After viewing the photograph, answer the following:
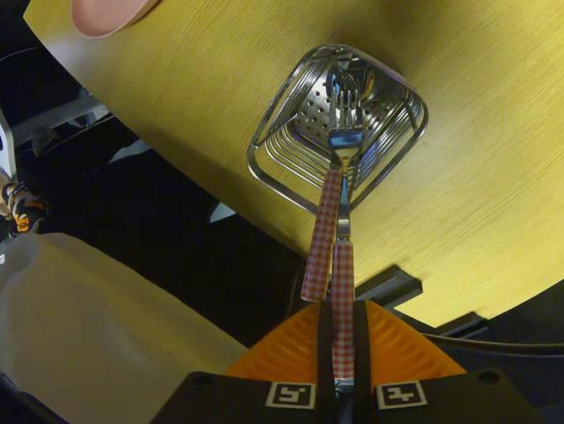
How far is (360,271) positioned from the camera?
33.4 centimetres

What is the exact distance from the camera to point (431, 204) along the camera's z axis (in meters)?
0.253

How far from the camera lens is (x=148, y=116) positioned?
0.974 feet

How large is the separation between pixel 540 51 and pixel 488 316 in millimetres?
409

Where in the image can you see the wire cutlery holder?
[304, 128]

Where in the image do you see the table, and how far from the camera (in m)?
[526, 81], 0.152 m

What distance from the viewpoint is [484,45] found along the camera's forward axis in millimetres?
151

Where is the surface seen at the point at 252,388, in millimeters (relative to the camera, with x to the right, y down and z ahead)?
(-12, 59, 71)

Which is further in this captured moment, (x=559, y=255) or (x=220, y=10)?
(x=559, y=255)

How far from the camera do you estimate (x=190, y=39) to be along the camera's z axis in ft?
0.753

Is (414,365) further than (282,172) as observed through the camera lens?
No

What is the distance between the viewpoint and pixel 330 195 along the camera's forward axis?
160 mm

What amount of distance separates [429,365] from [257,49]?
27.3 centimetres

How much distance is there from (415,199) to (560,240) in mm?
203

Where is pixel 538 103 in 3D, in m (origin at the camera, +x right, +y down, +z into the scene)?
(0.210, -0.105, 0.158)

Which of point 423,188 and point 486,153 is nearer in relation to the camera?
point 486,153

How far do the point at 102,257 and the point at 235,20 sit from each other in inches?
11.10

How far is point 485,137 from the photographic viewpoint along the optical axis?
0.646 feet

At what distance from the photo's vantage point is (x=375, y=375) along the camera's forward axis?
0.078 meters
